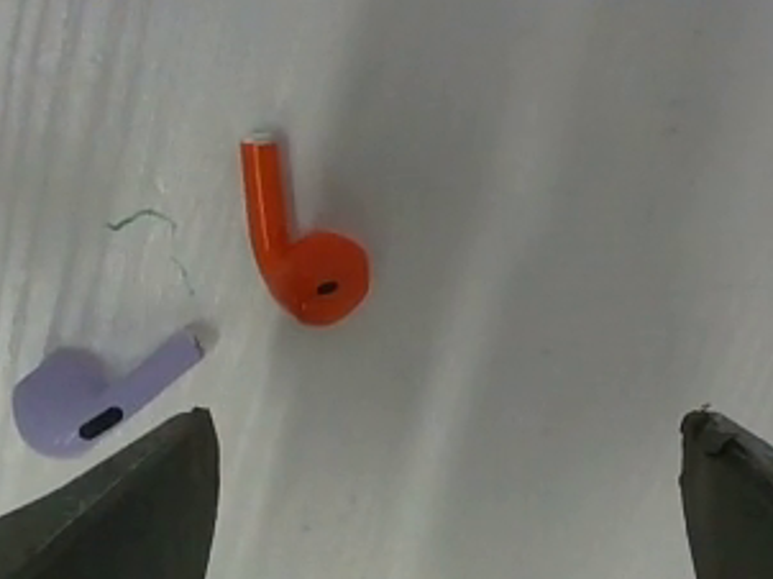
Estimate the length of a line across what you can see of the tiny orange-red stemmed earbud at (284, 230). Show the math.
Actual size ≈ 2.7 cm
Edge pixels: (244, 180), (350, 312)
Apparent size = sqrt((350 - 244)^2 + (312 - 180)^2) = 169 px
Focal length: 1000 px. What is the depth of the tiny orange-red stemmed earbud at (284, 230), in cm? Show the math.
Distance from the camera = focal length * actual size / apparent size = 1000 * 2.7 / 169 = 16.0 cm
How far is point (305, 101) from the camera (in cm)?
16.1
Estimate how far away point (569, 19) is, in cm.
16.1
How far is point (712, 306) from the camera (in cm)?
17.7
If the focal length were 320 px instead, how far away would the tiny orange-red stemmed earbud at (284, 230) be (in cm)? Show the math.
Distance from the camera = focal length * actual size / apparent size = 320 * 2.7 / 169 = 5.1 cm
